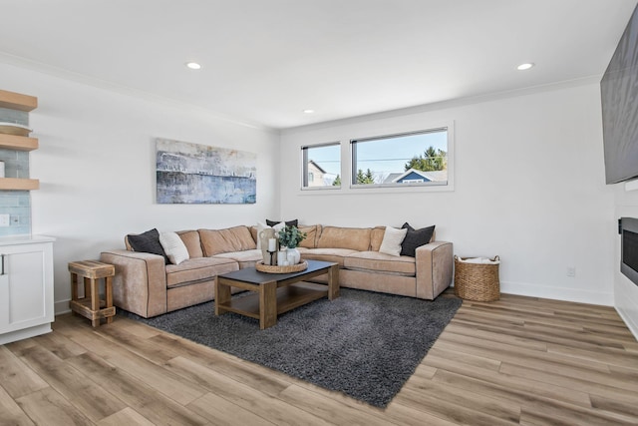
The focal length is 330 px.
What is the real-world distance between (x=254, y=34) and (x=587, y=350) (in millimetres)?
3490

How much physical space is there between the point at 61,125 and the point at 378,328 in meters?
3.71

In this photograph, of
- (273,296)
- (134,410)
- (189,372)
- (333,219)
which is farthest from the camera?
(333,219)

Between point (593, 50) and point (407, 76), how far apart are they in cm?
161

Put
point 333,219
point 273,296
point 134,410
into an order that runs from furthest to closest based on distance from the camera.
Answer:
point 333,219 > point 273,296 > point 134,410

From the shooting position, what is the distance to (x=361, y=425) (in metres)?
1.61

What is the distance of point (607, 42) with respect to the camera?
110 inches

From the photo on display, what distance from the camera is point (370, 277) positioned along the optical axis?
412cm

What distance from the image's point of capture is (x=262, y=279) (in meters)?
3.05

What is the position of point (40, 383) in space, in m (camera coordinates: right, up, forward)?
(-1.69, -1.03, 2.02)

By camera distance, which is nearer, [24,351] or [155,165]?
[24,351]

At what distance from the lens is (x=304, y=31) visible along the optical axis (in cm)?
263

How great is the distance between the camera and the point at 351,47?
9.53 ft

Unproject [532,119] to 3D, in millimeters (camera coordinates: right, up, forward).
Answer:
(2516, 1103, 3918)

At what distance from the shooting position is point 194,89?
3.95m

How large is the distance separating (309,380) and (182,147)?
3.61 meters

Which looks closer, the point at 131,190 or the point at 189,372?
the point at 189,372

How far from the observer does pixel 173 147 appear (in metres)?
4.41

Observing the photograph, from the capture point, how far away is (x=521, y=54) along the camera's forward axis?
3.03 m

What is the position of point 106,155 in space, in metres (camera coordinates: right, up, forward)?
(-2.40, 0.65, 3.76)

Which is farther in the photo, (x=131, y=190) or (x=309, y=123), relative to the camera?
(x=309, y=123)

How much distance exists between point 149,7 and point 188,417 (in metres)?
2.59

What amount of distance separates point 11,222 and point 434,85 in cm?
448
